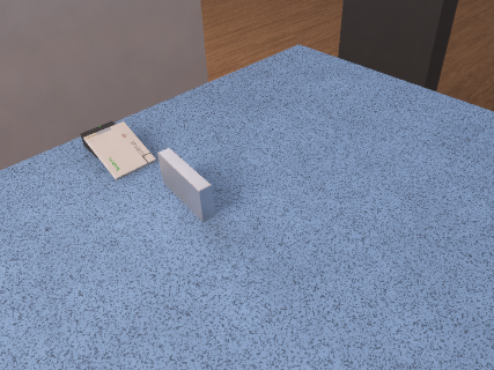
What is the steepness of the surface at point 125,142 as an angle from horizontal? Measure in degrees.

19

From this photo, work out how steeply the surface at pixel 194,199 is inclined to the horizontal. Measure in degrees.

90

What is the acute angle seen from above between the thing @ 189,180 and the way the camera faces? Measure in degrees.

36

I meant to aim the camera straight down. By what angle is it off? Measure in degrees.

50

